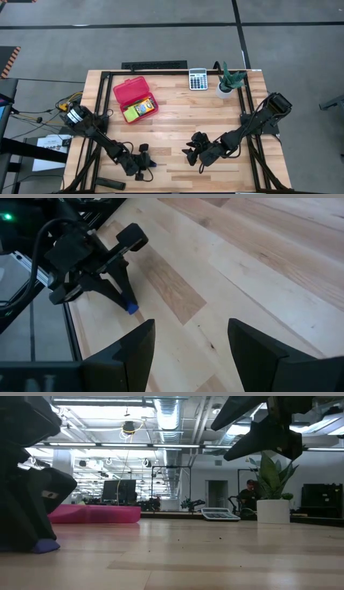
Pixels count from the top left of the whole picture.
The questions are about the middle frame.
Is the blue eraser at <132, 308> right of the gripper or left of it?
Left
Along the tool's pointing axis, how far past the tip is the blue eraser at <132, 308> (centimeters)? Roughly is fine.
Roughly 18 centimeters
